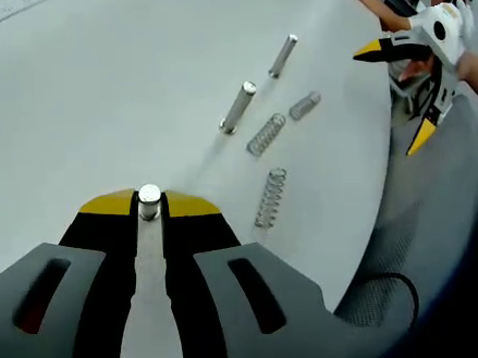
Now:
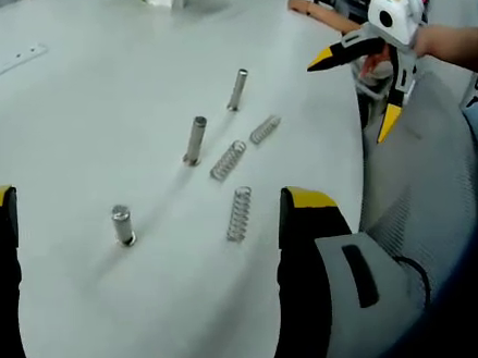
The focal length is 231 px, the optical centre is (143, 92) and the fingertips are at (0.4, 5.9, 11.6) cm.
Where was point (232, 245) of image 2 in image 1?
[259, 233]
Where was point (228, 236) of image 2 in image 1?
[256, 222]
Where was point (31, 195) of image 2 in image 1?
[49, 152]
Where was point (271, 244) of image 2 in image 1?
[296, 236]
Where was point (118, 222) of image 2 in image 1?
[145, 204]
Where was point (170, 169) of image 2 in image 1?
[205, 136]
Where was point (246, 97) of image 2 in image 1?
[288, 65]
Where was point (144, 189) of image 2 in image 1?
[174, 157]
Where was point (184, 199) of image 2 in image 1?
[217, 173]
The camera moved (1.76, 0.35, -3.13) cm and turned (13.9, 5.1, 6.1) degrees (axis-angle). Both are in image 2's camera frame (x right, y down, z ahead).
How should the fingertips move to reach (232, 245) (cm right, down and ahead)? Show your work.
Same point in image 1: (259, 233)
Lens distortion: too large to triangulate
Depth ≈ 15.1 cm
Right of the camera ≈ 7.4 cm
Down from the camera ≈ 12.9 cm
From the fingertips = (right, down, depth) - fingertips = (7.4, 12.9, 15.1) - (0.4, 5.9, 11.6) = (7.0, 7.0, 3.5) cm
Between the fingers? no
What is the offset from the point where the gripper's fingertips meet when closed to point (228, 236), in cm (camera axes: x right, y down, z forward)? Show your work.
Same point in image 1: (256, 222)
Lens distortion: too large to triangulate
Depth ≈ 15.9 cm
Right of the camera ≈ 7.2 cm
Down from the camera ≈ 12.3 cm
From the fingertips = (right, down, depth) - fingertips = (7.2, 12.3, 15.9) - (0.4, 5.9, 11.6) = (6.8, 6.4, 4.3) cm
Between the fingers? no
